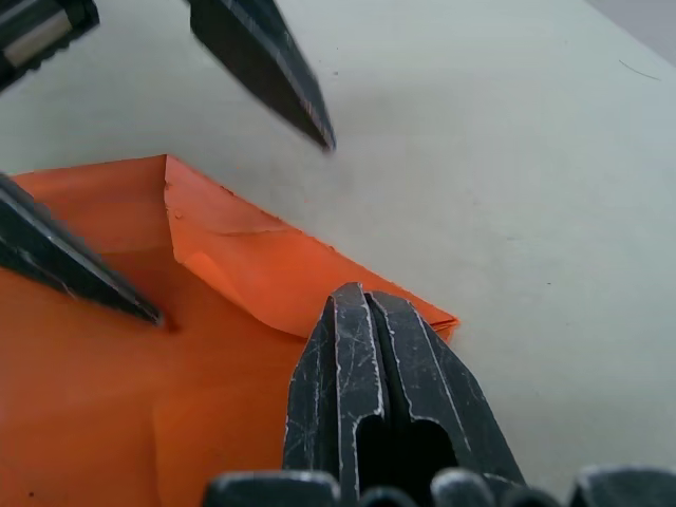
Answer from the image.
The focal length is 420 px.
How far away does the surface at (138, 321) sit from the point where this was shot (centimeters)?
Approx. 10 centimetres.
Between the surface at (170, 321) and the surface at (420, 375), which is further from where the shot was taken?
The surface at (170, 321).
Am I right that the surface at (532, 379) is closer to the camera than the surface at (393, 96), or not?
Yep.
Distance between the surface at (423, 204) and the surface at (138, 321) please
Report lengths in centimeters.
Approx. 9 centimetres.
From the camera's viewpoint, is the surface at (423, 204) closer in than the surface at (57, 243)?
Nope.
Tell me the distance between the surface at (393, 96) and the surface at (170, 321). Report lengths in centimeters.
Approx. 13 centimetres.
